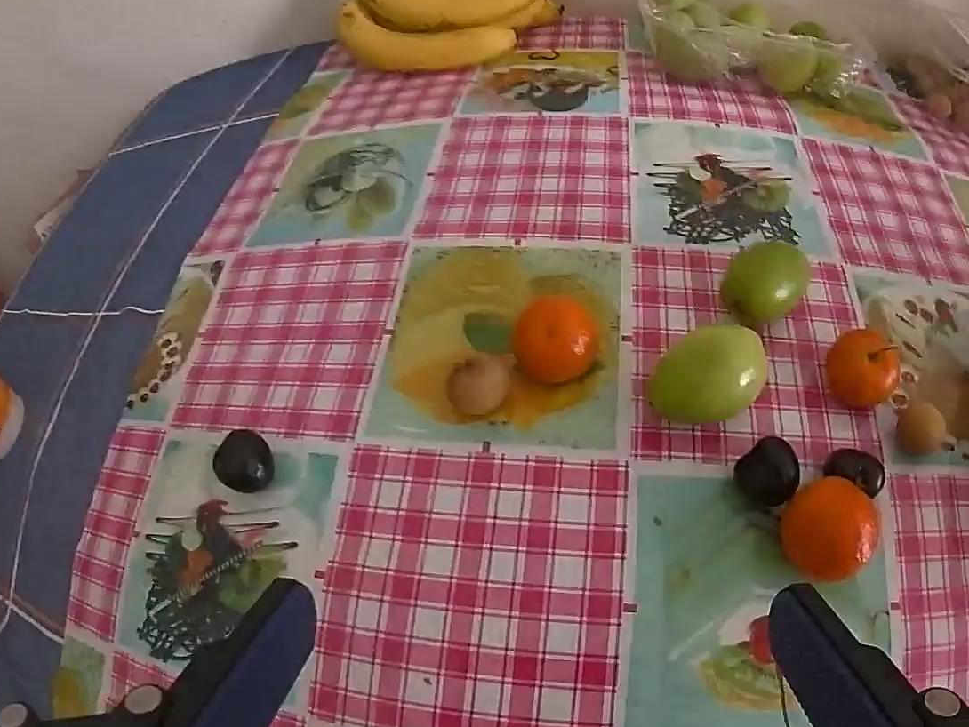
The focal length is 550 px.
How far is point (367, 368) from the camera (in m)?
0.258
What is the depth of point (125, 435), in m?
0.253
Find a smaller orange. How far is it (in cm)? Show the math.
Position in the image: (555, 332)
Edge pixels: (555, 295), (555, 384)
Size in the image = 384 - 295 = 89 px
Real size ~ 3.8 cm
Depth = focal length * real size / size in the image = 550 * 3.8 / 89 = 23.5 cm
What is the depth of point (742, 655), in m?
0.186
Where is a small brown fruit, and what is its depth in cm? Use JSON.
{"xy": [920, 420], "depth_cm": 20.2}
